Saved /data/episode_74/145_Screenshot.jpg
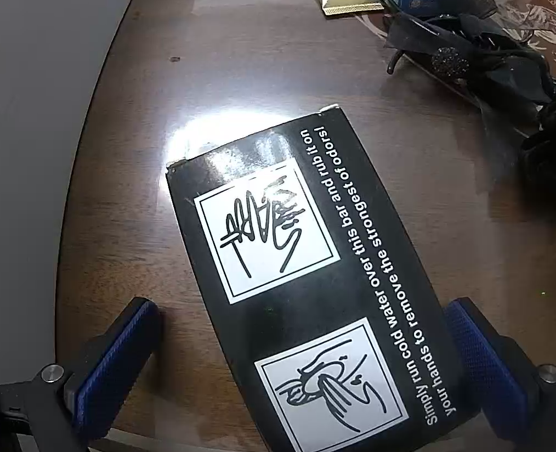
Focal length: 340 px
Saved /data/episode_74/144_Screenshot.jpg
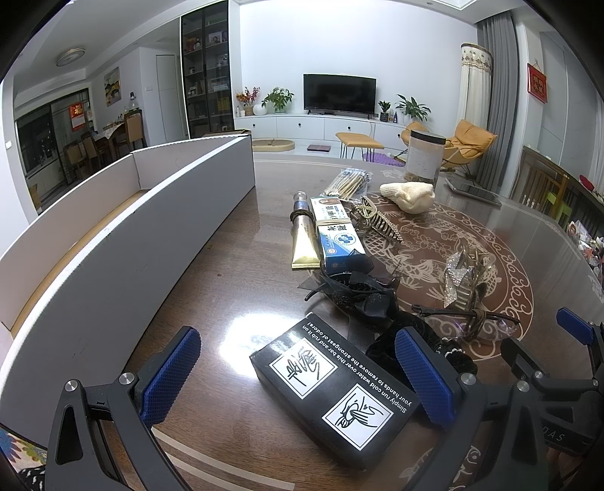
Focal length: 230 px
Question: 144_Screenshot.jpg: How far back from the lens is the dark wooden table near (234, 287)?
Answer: 23.6 cm

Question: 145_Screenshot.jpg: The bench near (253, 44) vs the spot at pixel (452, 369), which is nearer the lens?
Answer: the spot at pixel (452, 369)

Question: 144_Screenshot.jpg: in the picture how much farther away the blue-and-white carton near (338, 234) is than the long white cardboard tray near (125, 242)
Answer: 10.7 cm

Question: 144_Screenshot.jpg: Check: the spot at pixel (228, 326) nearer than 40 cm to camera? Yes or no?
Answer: yes

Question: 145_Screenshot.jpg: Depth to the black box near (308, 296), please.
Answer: 8.8 cm

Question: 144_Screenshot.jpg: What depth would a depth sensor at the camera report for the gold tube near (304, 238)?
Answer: 27.8 cm

